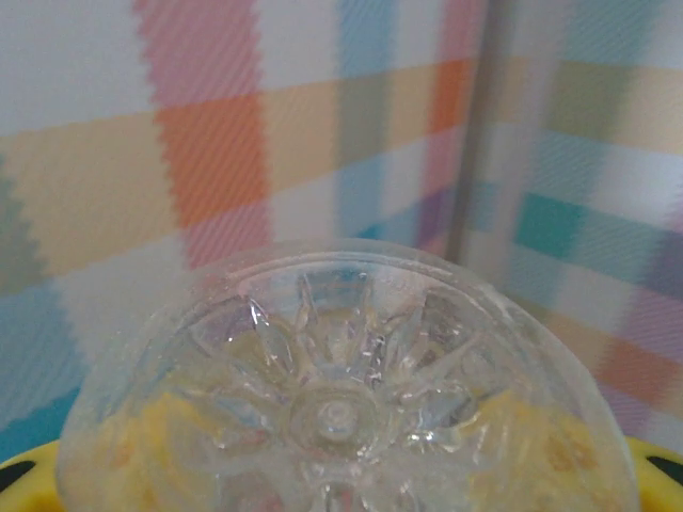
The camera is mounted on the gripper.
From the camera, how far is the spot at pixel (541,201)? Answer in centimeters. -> 59
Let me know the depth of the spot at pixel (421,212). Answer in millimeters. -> 600
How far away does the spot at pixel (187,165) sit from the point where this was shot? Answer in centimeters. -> 30
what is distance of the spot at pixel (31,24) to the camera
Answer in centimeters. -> 20
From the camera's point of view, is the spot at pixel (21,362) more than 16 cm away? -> Yep.
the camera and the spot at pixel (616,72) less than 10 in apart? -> Nope.
